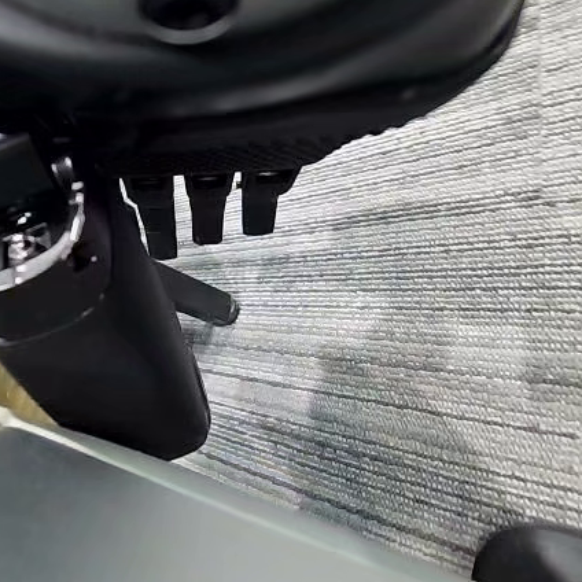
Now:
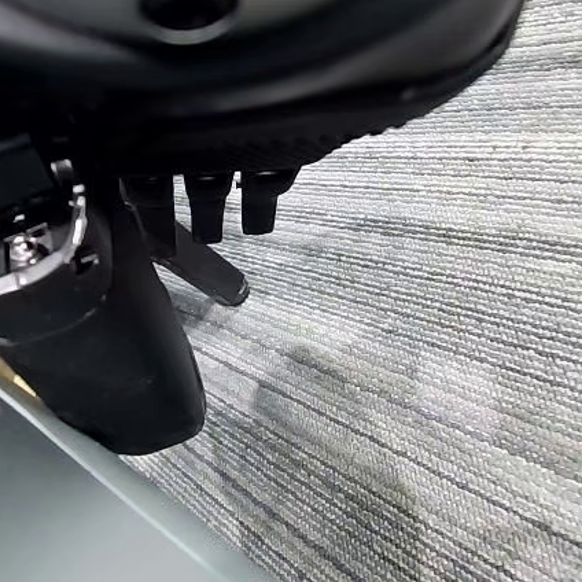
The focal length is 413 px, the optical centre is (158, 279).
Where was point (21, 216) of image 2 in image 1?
on the gripper
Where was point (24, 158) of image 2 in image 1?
on the gripper
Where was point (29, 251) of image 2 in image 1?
moved
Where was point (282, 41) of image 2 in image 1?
on the gripper
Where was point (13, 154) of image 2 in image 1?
on the gripper
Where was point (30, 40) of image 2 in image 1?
on the gripper
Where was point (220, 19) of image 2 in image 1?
on the gripper
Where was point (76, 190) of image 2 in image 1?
on the gripper
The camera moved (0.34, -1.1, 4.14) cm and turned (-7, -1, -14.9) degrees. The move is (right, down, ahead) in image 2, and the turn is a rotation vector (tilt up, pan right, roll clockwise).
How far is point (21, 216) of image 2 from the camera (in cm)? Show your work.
In image 1: it moves with the camera, so can't triangulate
Depth by eye ~ 7.3 cm
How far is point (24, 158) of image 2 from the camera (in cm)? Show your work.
In image 1: it moves with the camera, so can't triangulate
Depth by eye ~ 6.5 cm
